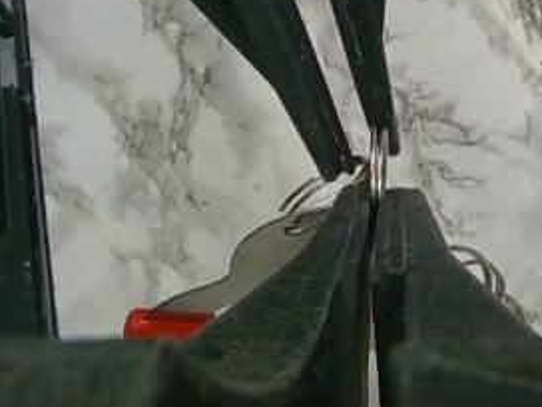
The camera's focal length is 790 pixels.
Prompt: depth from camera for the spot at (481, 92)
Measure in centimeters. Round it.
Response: 42

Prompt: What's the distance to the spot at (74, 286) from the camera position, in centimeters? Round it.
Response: 41

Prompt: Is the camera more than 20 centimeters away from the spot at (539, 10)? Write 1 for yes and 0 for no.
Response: 1

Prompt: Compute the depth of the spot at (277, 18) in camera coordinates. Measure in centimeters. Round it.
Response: 15

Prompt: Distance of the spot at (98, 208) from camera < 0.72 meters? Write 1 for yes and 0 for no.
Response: 1

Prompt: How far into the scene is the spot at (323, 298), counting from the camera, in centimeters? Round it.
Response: 9

